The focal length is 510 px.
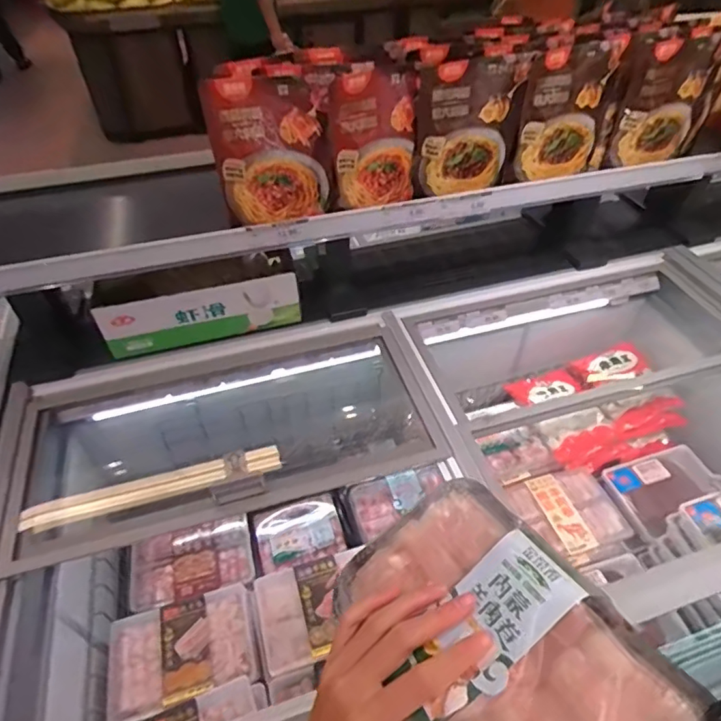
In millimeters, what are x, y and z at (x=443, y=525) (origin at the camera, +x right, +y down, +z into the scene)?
(66, 131, 407)

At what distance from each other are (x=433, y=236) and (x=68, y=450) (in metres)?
0.905

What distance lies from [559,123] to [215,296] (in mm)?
671

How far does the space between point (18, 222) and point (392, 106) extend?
2.457ft

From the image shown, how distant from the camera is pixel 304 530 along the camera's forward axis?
1127mm

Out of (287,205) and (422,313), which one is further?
(422,313)

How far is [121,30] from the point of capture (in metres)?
2.267

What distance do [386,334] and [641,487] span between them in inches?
25.82

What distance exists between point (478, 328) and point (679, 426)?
555 millimetres

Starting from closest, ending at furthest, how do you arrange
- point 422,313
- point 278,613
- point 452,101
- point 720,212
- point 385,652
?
point 385,652
point 452,101
point 278,613
point 422,313
point 720,212

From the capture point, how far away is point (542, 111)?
0.866m

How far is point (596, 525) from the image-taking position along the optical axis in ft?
3.435

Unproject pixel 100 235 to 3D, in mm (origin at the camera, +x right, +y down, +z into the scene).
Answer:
(-556, -268, 1095)

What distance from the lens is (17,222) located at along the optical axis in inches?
39.04

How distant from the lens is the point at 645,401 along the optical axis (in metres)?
1.155

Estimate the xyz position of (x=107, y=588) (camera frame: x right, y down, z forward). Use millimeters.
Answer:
(-469, 424, 951)

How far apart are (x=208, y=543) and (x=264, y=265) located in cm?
60.4

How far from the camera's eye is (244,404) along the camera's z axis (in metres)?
1.057

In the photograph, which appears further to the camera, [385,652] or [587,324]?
[587,324]

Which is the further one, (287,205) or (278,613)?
(278,613)

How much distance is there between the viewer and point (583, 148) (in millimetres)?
919

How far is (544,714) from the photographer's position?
28.6 cm

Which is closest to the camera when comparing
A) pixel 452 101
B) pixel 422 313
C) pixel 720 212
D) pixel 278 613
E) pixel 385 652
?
pixel 385 652
